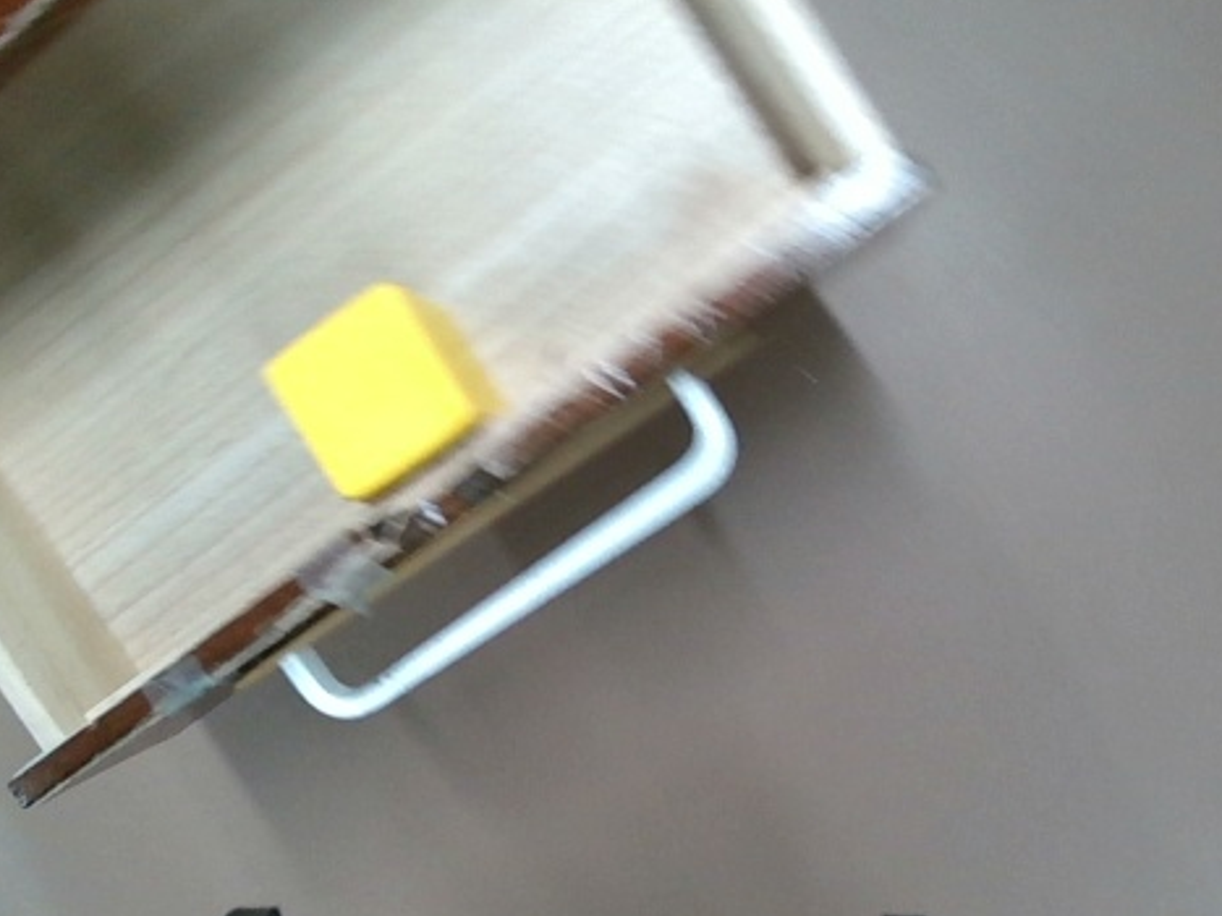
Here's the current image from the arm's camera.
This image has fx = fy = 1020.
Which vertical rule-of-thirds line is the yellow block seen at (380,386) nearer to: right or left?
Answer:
Left
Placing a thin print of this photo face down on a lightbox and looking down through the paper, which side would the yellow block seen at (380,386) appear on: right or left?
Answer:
Right
